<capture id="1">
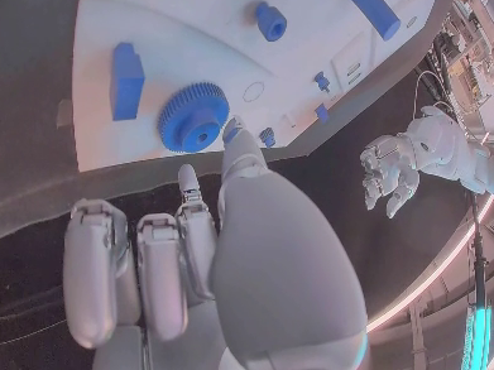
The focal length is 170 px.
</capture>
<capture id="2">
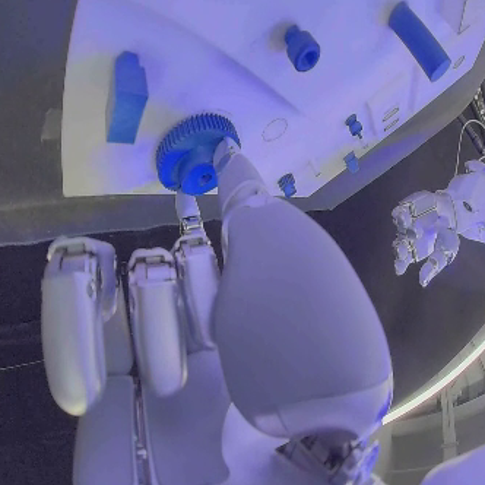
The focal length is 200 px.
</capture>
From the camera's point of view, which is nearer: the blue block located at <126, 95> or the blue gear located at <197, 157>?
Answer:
The blue block
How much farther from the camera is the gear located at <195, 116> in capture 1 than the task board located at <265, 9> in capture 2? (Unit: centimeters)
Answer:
5.4 centimetres
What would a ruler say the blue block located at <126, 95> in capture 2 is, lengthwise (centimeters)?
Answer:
3.2 centimetres
